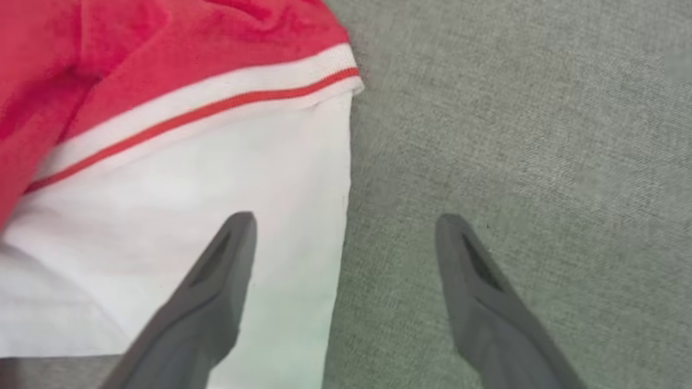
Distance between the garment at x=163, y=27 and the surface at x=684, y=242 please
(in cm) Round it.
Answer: Roughly 20 cm
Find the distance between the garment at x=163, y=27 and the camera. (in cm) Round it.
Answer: Roughly 16 cm
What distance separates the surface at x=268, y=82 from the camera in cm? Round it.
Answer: Roughly 17 cm
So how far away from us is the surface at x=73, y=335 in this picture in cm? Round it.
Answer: Roughly 15 cm
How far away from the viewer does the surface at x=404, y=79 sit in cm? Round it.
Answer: Roughly 17 cm
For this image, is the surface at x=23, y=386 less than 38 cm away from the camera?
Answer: Yep
